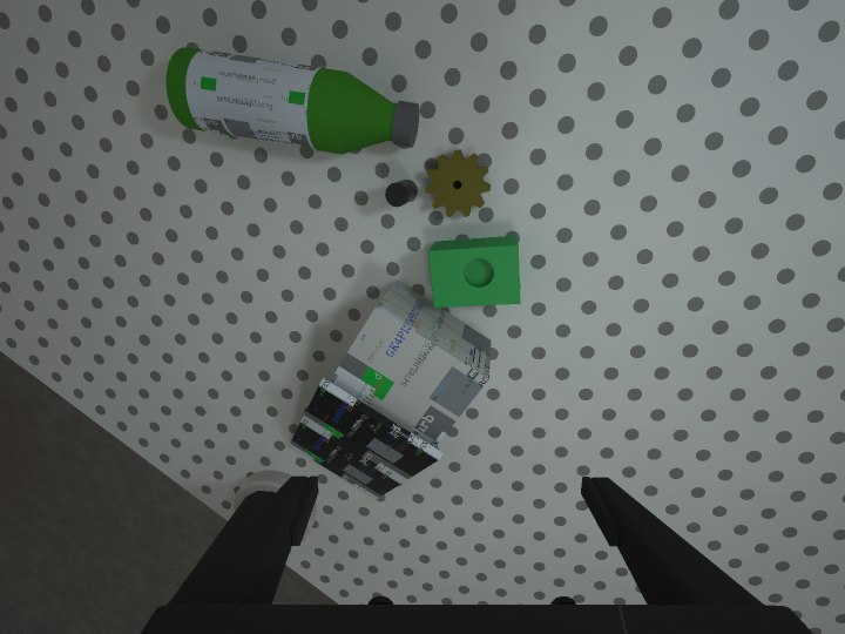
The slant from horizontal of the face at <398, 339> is 0 deg.
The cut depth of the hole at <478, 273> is 0.8 cm.
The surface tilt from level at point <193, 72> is 23 deg.
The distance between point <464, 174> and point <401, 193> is 5.2 cm.
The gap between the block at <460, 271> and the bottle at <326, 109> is 7.5 cm.
